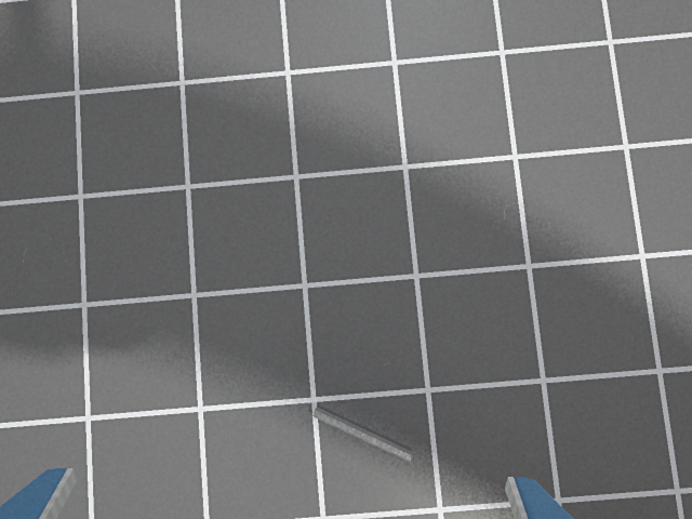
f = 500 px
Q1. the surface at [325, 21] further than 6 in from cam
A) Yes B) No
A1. A)

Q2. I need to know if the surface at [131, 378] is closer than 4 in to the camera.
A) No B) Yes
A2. A)

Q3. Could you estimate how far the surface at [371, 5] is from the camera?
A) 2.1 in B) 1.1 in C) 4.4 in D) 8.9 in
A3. D)

